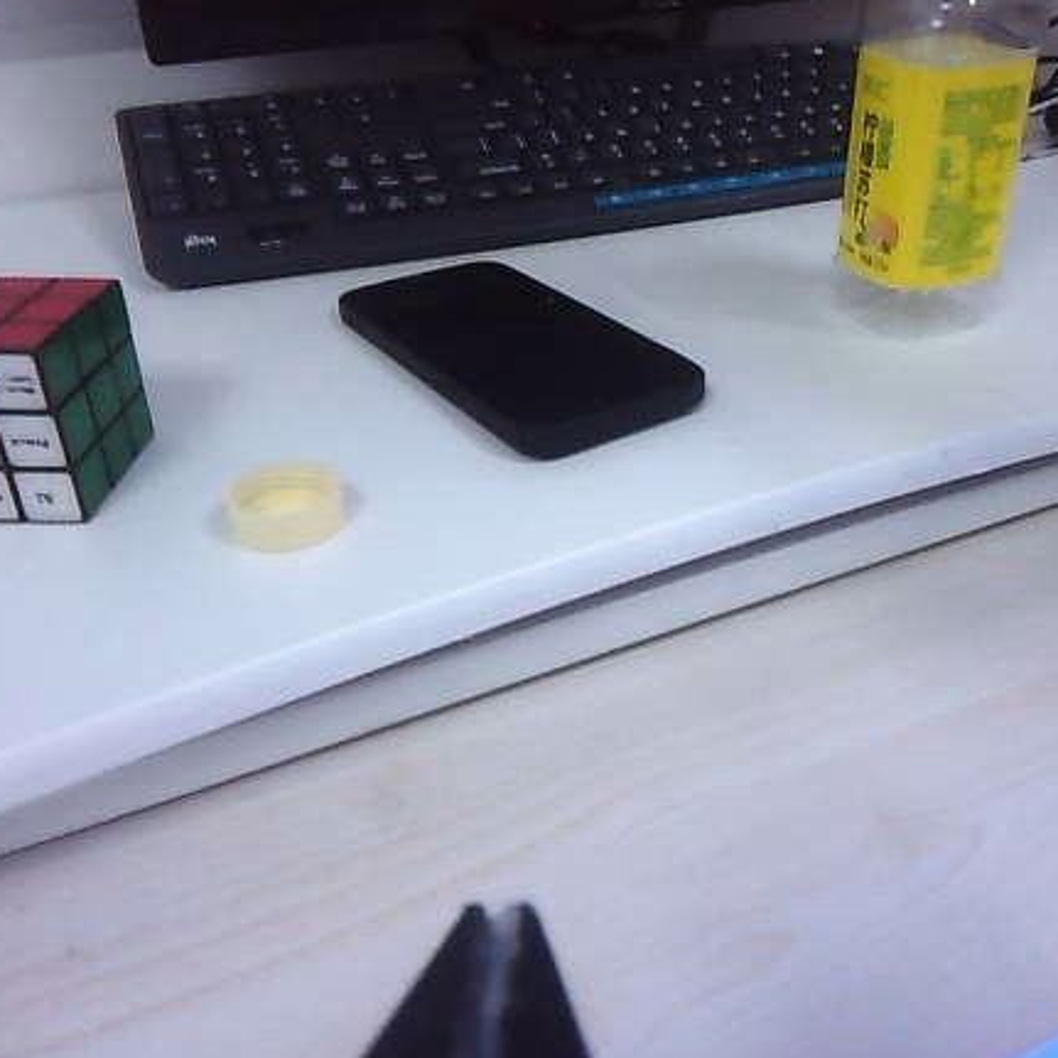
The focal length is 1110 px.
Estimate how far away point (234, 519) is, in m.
0.327
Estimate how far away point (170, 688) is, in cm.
28.1
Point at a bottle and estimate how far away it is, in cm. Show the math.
Position in the image: (951, 11)
Edge pixels: (857, 85), (1028, 103)
Size in the image = √((1028 - 857)² + (103 - 85)²) = 172 px
Actual size ≈ 6.3 cm
Depth = focal length × actual size / size in the image = 1110 × 6.3 / 172 = 40.7 cm
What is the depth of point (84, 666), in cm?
28.7
